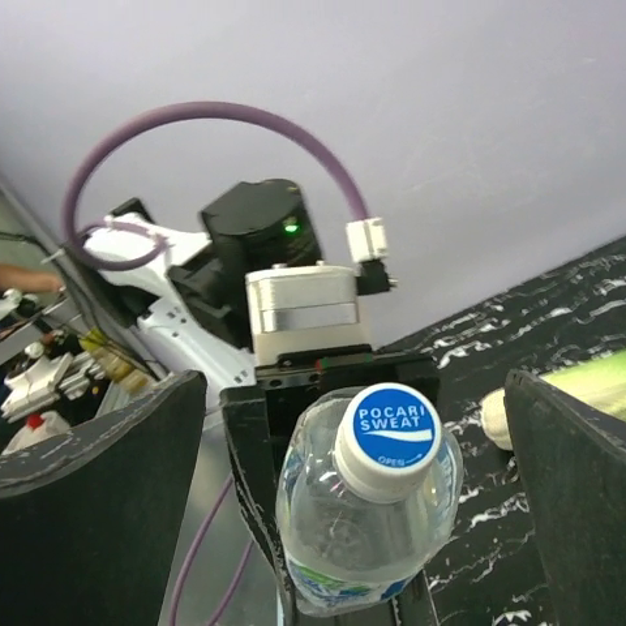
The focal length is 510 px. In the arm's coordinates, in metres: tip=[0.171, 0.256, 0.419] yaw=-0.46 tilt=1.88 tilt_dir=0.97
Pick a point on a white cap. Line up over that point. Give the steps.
White cap: pixel (389, 437)
Going straight down, the gripper lands at: (367, 402)
Gap right in the picture ≈ 0.003 m
Gap up in the picture ≈ -0.009 m
Picture right, in the arm's axes = (cos(yaw), sin(yaw)) = (cos(-0.46), sin(-0.46)) = (0.896, -0.444)
Picture up, in the arm's axes = (-sin(yaw), cos(yaw)) = (0.444, 0.896)
Move = gap right × picture right + gap up × picture up = 0.003 × (0.896, -0.444) + (-0.009) × (0.444, 0.896) = (-0.001, -0.009) m
New position = tip + move = (0.171, 0.256) + (-0.001, -0.009) = (0.170, 0.247) m
Distance to move = √((-0.001)² + (-0.009)²) = 0.009 m
Already lined up (within 0.02 m)? 0.009 < 0.02, so yes
